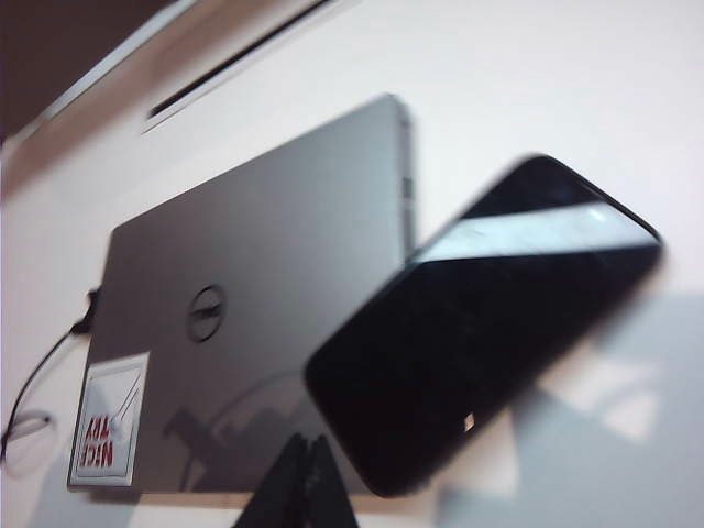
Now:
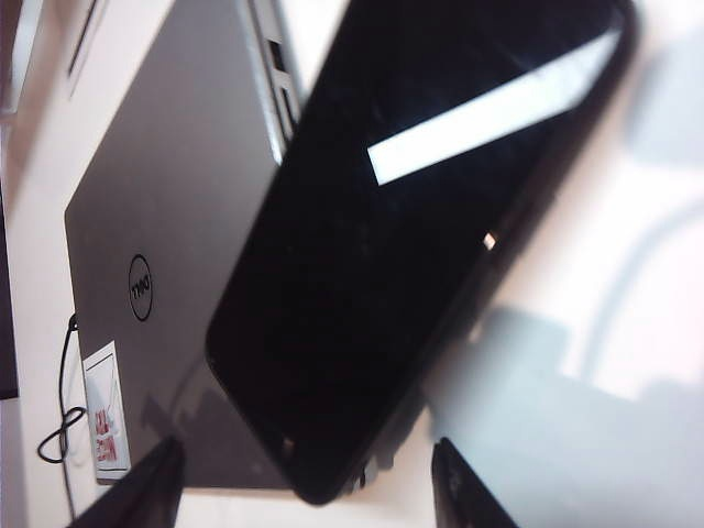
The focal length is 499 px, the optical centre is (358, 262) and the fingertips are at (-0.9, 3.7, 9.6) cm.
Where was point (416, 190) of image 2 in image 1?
[515, 301]
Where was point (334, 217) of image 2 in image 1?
[447, 303]
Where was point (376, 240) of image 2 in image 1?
[479, 325]
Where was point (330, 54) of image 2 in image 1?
[466, 214]
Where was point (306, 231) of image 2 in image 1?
[421, 307]
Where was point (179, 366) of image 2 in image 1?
[232, 388]
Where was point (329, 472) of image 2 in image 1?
[403, 472]
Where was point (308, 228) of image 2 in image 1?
[424, 305]
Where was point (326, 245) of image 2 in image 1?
[435, 319]
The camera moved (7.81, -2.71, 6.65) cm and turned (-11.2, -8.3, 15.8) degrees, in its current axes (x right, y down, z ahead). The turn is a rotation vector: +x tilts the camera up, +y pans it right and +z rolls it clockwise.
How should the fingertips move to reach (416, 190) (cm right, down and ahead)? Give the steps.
Match in image 1: (515, 301)
Lens distortion: small
With the camera's turn undone = (515, 301) rotated by (11.2, 8.3, -15.8) degrees = (592, 145)
Shift in x = 592 - 416 = 176 px
Pixels from centre = 592 - 358 = 234 px
Depth = (focal length * move right - pixels from centre * move ahead) / shift = (499 * 7.81 - 234 * 6.65) / 176 = (3897.19 - 1556.1) / 176 = 2341.09 / 176 = 13.3 cm
Right of the camera = (x - centre x) * depth / focal length = (416 - 358) * 13.3 / 499 = 1.5 cm
Down from the camera = (y - centre y) * depth / focal length = (190 - 262) * 13.3 / 499 = -1.9 cm
Offset = (right, down, depth) - fingertips = (1.5, -1.9, 13.3) - (-0.9, 3.7, 9.6) = (2.4, -5.6, 3.7) cm
Between the fingers? no
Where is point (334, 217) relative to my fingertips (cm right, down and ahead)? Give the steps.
Match in image 1: (447, 303)
Lens distortion: small
With the camera's turn undone = (447, 303) rotated by (11.2, 8.3, -15.8) degrees = (519, 168)
Shift in x = 519 - 334 = 185 px
Pixels from centre = 519 - 358 = 161 px
Depth = (focal length * move right - pixels from centre * move ahead) / shift = (499 * 7.81 - 161 * 6.65) / 185 = (3897.19 - 1070.65) / 185 = 2826.54 / 185 = 15.3 cm
Right of the camera = (x - centre x) * depth / focal length = (334 - 358) * 15.3 / 499 = -0.7 cm
Down from the camera = (y - centre y) * depth / focal length = (217 - 262) * 15.3 / 499 = -1.4 cm
Offset = (right, down, depth) - fingertips = (-0.7, -1.4, 15.3) - (-0.9, 3.7, 9.6) = (0.2, -5.1, 5.7) cm
Between the fingers? no
